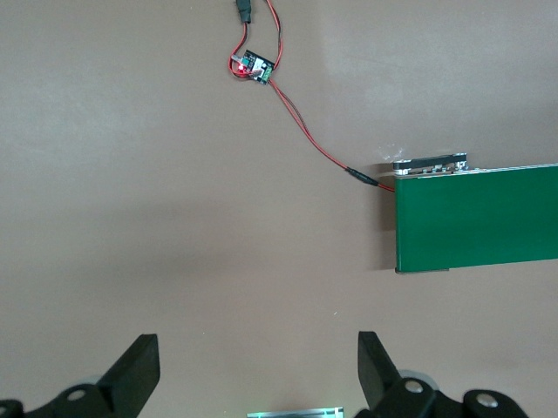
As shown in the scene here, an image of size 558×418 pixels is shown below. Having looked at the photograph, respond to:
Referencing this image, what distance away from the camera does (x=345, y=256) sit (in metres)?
0.60

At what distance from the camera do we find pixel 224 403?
0.67 metres

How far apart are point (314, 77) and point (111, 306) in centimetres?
54.0

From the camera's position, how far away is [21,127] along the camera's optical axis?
21.63 inches

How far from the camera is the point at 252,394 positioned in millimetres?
663

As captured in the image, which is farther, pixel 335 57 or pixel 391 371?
pixel 335 57

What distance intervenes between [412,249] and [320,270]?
16.4 cm

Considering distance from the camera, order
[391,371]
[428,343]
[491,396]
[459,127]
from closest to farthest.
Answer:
1. [491,396]
2. [391,371]
3. [459,127]
4. [428,343]

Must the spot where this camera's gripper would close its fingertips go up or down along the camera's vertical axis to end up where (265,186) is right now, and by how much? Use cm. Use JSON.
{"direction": "up", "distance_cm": 10.6}

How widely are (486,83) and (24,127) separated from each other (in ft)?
2.46

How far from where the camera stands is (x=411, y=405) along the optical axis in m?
0.10

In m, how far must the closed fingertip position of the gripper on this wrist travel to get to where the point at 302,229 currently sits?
0.43

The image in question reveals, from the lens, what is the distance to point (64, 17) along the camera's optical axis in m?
0.51

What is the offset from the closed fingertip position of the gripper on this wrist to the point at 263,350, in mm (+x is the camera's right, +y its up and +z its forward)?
(-24, -200, 477)

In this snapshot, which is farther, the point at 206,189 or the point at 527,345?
the point at 527,345

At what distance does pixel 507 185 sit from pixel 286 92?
0.36 meters

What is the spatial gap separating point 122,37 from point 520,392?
961mm

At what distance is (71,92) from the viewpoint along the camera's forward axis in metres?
0.54

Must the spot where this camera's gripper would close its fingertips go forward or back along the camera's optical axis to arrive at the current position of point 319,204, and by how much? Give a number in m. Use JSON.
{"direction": "forward", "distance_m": 0.414}

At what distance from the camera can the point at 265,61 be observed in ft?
1.70

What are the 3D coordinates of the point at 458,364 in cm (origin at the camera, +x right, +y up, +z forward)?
(34.1, -29.3, 64.7)

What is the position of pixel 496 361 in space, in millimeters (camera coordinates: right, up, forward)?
(414, -288, 645)

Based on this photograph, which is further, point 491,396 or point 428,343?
point 428,343

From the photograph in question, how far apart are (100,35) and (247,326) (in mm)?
545

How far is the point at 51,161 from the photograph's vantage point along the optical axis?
0.56 metres

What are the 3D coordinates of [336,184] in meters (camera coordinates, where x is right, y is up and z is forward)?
(0.092, 0.048, 0.570)

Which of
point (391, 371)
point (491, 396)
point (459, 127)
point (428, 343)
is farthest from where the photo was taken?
point (428, 343)
